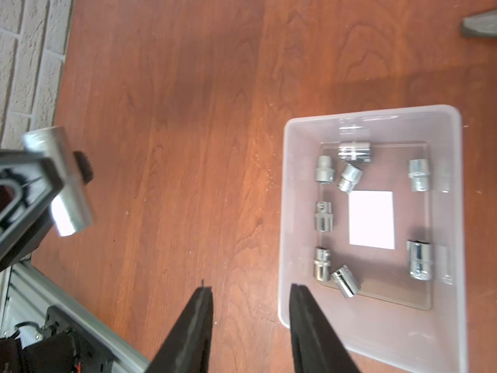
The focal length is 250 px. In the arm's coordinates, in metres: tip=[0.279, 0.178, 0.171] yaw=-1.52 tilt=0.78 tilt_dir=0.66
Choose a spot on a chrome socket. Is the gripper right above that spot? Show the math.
Chrome socket: at (324, 208)
Where the gripper would land: (340, 241)
Error right in the image ≈ -0.013 m
Error up in the image ≈ 0.028 m
Image right, in the arm's axes = (cos(yaw), sin(yaw)) = (cos(-1.52), sin(-1.52)) = (0.051, -0.999)
Image up, in the arm's axes = (-sin(yaw), cos(yaw)) = (0.999, 0.051)
Move = error right × image right + error up × image up = -0.013 × (0.051, -0.999) + 0.028 × (0.999, 0.051) = (0.027, 0.014) m
Goal = tip + move = (0.279, 0.178) + (0.027, 0.014) = (0.306, 0.192) m
Length of the move = √(0.027² + 0.014²) = 0.030 m
Lined up (within 0.02 m)? 0.030 ≥ 0.02, so no
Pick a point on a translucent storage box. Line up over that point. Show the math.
Translucent storage box: at (402, 323)
Where the gripper would land: (340, 241)
Error right in the image ≈ 0.046 m
Error up in the image ≈ -0.056 m
Image right, in the arm's axes = (cos(yaw), sin(yaw)) = (cos(-1.52), sin(-1.52)) = (0.051, -0.999)
Image up, in the arm's axes = (-sin(yaw), cos(yaw)) = (0.999, 0.051)
Move = error right × image right + error up × image up = 0.046 × (0.051, -0.999) + (-0.056) × (0.999, 0.051) = (-0.054, -0.049) m
Goal = tip + move = (0.279, 0.178) + (-0.054, -0.049) = (0.225, 0.129) m
Length of the move = √((-0.054)² + (-0.049)²) = 0.073 m
Lined up already (within 0.02 m)? 0.073 ≥ 0.02, so no
